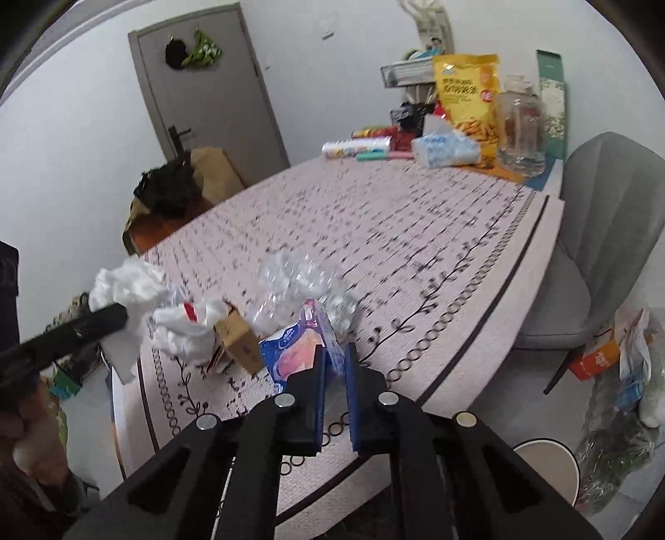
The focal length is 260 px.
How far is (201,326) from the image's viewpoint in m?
0.17

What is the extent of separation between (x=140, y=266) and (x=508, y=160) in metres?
0.64

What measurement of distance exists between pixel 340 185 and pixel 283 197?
12.5 cm

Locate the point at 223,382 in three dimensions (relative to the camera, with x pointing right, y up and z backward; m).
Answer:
(-0.100, -0.090, -0.208)

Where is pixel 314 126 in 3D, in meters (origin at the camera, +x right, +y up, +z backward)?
(-0.124, 1.044, -1.455)

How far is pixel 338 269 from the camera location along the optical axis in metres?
0.29

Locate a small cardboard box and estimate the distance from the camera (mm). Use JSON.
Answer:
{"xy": [239, 343], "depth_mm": 184}

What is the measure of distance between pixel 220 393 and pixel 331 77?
59.61 inches

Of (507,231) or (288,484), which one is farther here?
(507,231)

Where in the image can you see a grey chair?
(603, 233)

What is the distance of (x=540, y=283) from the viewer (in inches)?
8.29

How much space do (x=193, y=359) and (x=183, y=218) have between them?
0.83 meters

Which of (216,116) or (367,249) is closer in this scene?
(367,249)

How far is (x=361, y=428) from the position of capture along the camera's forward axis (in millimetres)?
71

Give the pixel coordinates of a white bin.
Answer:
[545,461]

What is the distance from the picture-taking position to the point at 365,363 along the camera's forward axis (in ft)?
0.65

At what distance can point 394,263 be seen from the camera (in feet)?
0.91

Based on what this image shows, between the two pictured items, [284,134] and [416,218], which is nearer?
[416,218]

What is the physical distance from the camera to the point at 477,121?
477 mm

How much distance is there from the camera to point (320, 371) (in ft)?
0.32
